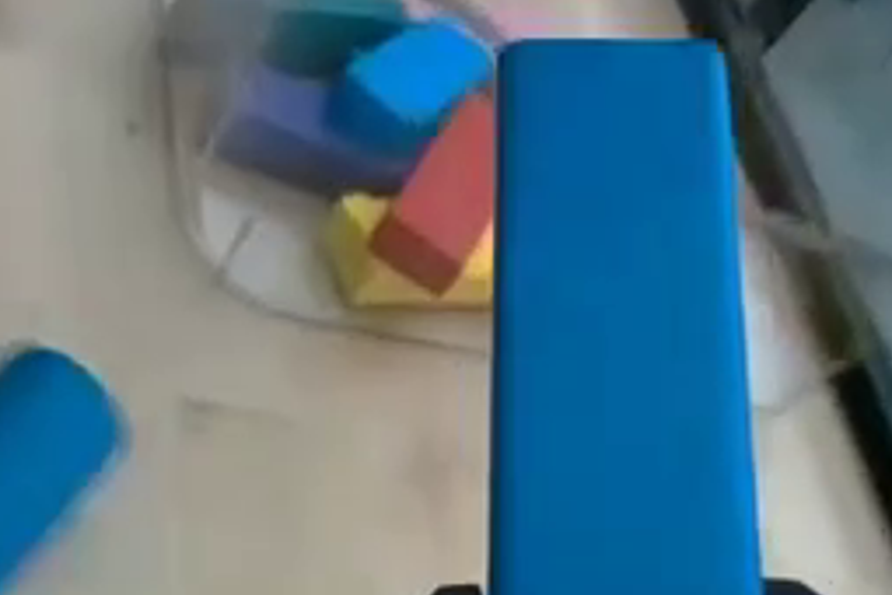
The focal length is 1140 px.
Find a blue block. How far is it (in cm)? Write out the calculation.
Position in the image: (627, 586)
Edge pixels: (494, 407), (746, 407)
Size in pixels = 746 - 494 = 252 px
Real size ≈ 2.3 cm
Depth = focal length * real size / size in pixels = 1140 * 2.3 / 252 = 10.4 cm
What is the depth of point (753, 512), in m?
0.10
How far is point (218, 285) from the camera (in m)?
0.28
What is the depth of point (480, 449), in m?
0.31
